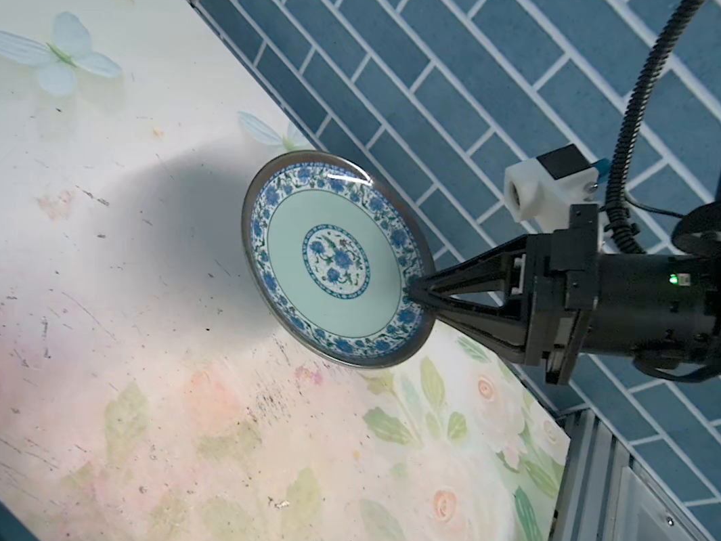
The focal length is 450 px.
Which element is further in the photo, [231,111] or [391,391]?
[231,111]

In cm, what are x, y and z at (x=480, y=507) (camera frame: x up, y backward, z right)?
(-20.2, -42.5, 10.3)

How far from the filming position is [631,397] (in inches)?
23.68

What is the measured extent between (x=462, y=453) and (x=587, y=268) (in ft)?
0.79

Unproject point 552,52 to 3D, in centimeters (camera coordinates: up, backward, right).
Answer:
(18.4, -50.0, 16.7)

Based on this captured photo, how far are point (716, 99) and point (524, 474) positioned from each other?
1.129ft

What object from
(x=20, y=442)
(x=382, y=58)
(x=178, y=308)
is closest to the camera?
(x=20, y=442)

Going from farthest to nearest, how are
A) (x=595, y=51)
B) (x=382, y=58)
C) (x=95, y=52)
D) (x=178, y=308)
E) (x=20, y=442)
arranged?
(x=382, y=58)
(x=595, y=51)
(x=95, y=52)
(x=178, y=308)
(x=20, y=442)

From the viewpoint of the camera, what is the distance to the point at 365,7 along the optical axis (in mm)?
551

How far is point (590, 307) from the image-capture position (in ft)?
0.84

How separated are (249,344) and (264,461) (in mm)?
88

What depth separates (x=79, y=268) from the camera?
11.60 inches

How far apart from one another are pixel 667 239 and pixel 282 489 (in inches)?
17.25

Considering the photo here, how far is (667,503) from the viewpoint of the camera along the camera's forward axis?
62.2cm

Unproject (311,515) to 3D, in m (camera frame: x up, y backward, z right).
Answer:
(-0.166, -0.313, -0.037)

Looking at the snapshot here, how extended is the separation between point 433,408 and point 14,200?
1.293 feet

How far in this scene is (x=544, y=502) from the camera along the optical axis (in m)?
0.49

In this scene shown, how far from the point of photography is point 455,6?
517 mm

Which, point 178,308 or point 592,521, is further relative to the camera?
point 592,521

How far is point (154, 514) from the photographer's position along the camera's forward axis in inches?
9.65

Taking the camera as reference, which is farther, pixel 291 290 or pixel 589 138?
pixel 589 138

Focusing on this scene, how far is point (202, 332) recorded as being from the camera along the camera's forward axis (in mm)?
333

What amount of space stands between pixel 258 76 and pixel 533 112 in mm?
342
